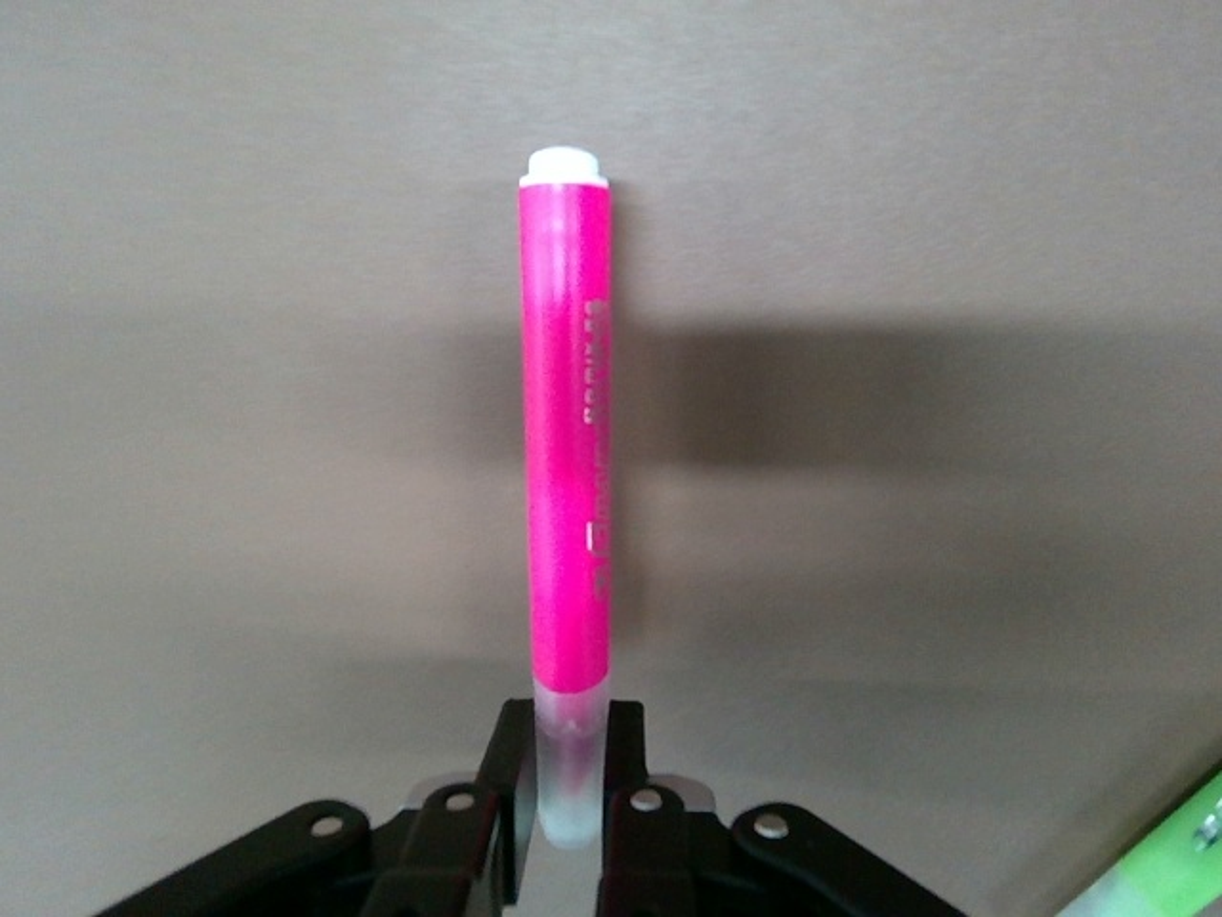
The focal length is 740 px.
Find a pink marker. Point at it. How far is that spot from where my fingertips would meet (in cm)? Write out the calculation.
Where the fingertips would meet: pixel (570, 746), depth ≈ 16.4 cm
Pink marker: pixel (562, 195), depth ≈ 11.6 cm
Forward = object depth − fingertip depth = 11.6 − 16.4 = -4.8 cm
Right of the fingertips ≈ 0.2 cm
Down from the fingertips ≈ -10.5 cm
Total distance = √(forward² + right² + down²) = √((-4.8)² + 0.2² + (-10.5)²) = 11.5 cm
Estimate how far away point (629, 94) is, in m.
0.14
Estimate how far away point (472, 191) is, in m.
0.14
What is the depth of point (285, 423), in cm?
16.4
